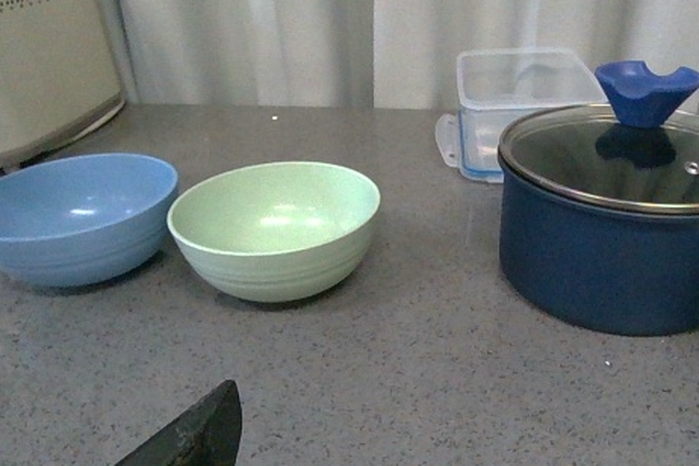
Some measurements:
**For the blue bowl at x=79, y=233 to come early in a sideways sweep across the picture, which side should the sweep start on, right or left?**
Left

**Compared with the spot now at the image centre, does the blue bowl at x=79, y=233 slip out of the picture earlier or later when the camera turns right?**
Earlier

